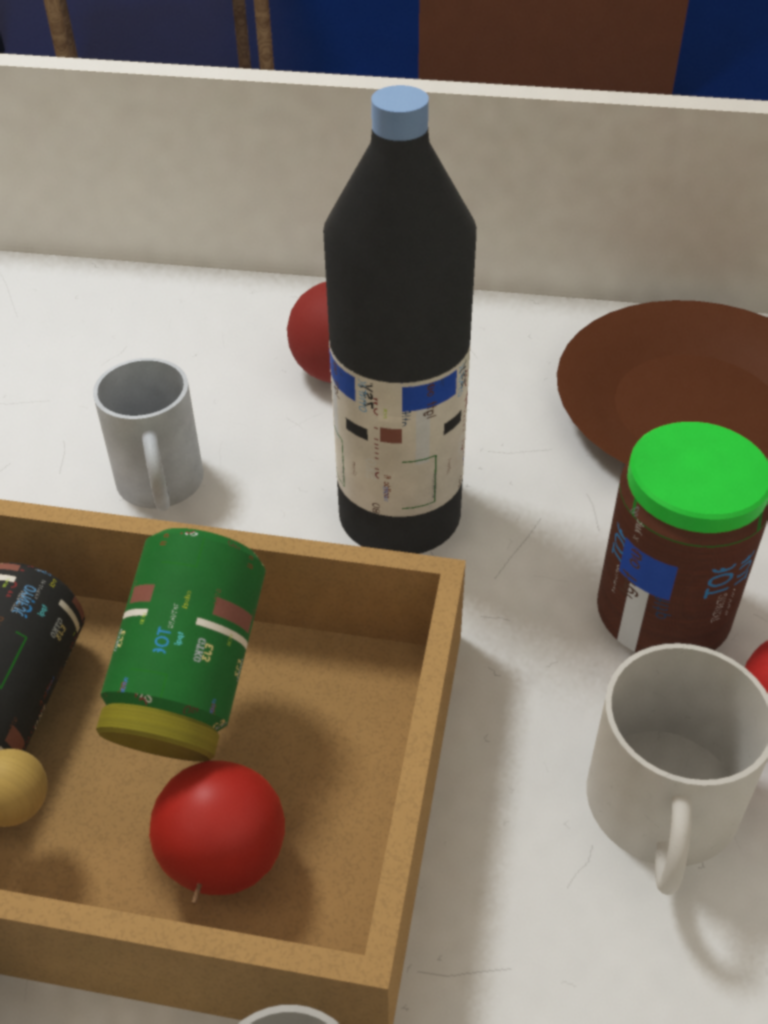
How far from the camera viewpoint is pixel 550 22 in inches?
94.82

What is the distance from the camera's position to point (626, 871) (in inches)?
24.81

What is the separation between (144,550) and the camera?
0.629m

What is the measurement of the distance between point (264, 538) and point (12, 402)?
32.0 cm

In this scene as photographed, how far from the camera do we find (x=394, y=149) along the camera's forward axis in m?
0.603

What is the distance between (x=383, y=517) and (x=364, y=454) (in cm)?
5.5

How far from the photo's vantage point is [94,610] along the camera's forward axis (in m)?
0.758

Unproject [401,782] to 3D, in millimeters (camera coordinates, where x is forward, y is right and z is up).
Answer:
(585, 9, -138)

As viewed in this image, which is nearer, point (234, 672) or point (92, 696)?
point (234, 672)

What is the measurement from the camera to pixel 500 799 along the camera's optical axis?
2.170 ft

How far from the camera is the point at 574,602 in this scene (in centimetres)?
76.2

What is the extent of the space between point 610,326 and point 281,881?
0.530 metres

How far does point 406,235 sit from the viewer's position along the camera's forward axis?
61.8 centimetres

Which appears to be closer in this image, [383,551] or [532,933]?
[532,933]

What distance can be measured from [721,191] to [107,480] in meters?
0.529

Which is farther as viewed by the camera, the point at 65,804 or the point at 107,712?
the point at 65,804

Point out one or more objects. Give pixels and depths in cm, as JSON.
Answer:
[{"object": "plate", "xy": [667, 373], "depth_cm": 92.0}, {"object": "mug", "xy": [682, 736], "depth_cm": 68.5}]

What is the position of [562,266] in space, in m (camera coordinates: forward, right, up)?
(0.978, 0.153, 0.210)
